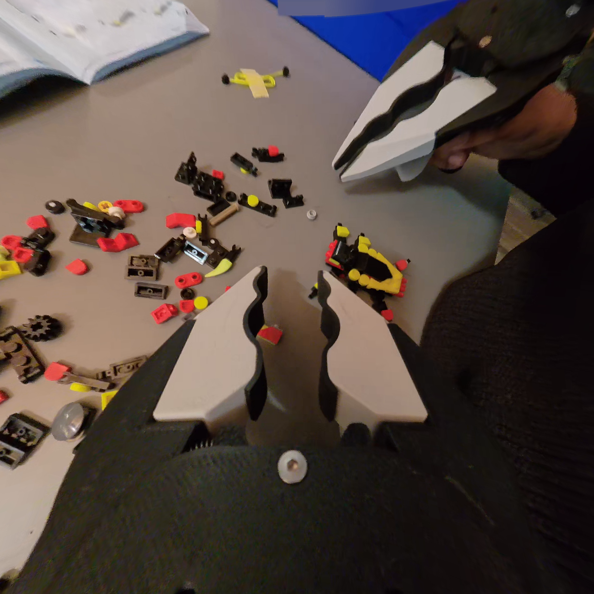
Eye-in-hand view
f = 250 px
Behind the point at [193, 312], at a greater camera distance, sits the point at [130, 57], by 4.3 centimeters.
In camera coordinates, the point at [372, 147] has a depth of 17.7 centimeters.
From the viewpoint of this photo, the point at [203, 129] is 20.0 centimeters away.
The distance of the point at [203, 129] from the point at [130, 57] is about 7.5 centimeters.
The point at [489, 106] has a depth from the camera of 15.4 centimeters.
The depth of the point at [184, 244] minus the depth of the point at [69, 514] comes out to 11.4 centimeters.
